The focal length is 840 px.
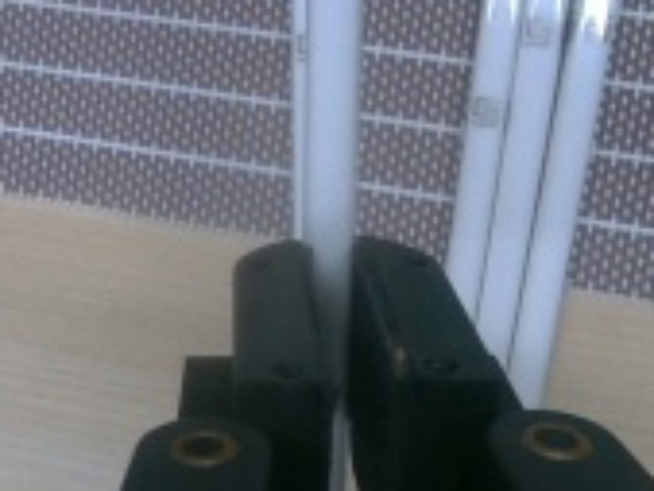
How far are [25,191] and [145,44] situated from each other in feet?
0.125

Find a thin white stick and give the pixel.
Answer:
(330, 17)

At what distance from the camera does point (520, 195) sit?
154 mm

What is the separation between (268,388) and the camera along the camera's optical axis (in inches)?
2.87

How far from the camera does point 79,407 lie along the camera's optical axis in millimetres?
166

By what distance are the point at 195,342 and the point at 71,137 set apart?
0.156 feet

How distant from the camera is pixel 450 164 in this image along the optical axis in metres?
0.161

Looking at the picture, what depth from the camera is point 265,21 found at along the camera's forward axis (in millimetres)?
161

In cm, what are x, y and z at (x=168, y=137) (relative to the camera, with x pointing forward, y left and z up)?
(16.3, 3.1, 2.1)

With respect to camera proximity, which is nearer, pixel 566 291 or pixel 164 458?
pixel 164 458

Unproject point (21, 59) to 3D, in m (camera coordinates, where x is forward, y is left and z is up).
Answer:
(0.164, 0.061, 0.037)

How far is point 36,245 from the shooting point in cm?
16.6

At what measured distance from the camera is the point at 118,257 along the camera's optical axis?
165 mm

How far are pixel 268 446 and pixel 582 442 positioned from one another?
0.085 feet

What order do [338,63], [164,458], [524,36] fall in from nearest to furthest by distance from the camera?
[164,458]
[338,63]
[524,36]

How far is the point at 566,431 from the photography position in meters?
0.073

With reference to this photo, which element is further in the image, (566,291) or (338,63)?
(566,291)

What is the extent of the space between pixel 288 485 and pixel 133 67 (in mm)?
110
